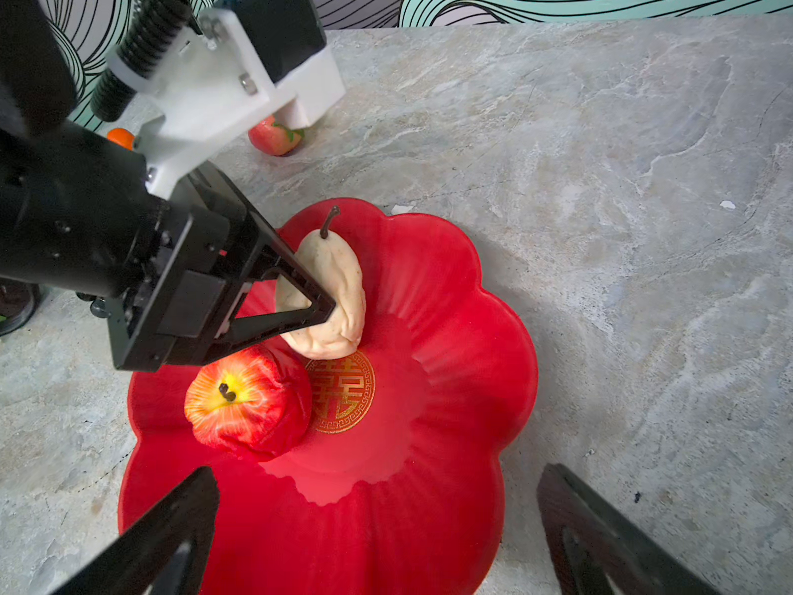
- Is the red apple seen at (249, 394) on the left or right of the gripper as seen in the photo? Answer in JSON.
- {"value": "left"}
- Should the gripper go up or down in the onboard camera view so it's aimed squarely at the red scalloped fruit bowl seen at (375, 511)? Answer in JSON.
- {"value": "down"}
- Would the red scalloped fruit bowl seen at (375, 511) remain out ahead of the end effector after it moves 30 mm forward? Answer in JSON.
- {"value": true}
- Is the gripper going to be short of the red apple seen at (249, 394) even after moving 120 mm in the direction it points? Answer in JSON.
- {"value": false}
